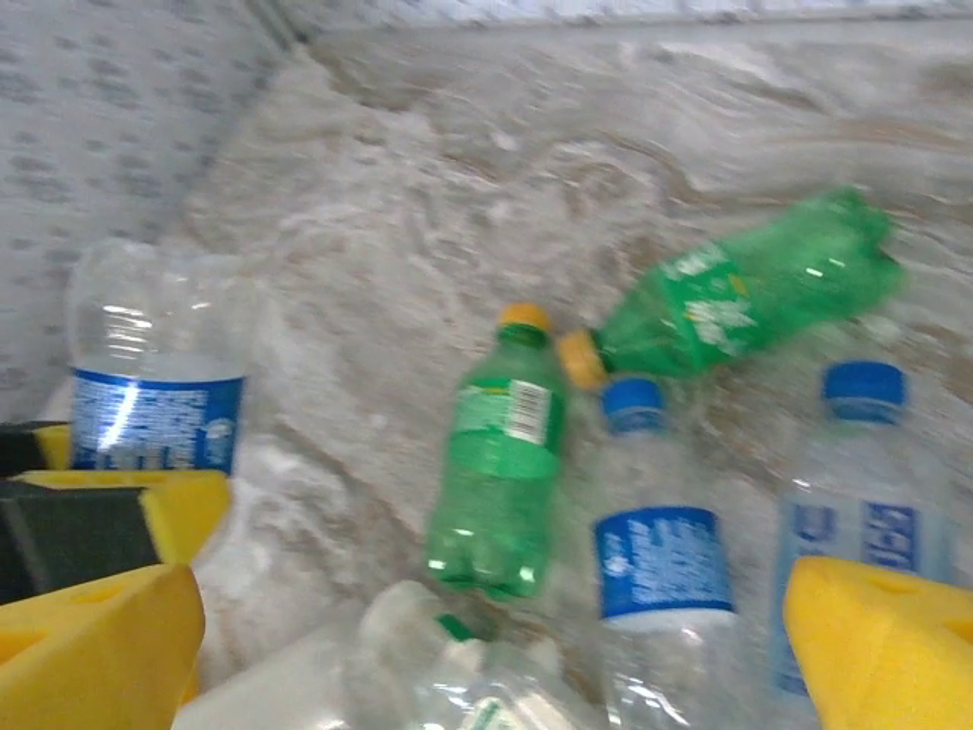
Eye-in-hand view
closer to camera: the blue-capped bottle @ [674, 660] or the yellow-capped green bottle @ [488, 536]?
That's the blue-capped bottle.
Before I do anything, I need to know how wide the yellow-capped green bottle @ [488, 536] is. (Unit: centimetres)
5.6 cm, roughly.
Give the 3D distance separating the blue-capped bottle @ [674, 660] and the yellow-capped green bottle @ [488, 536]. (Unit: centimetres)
My estimate is 8.9 cm.
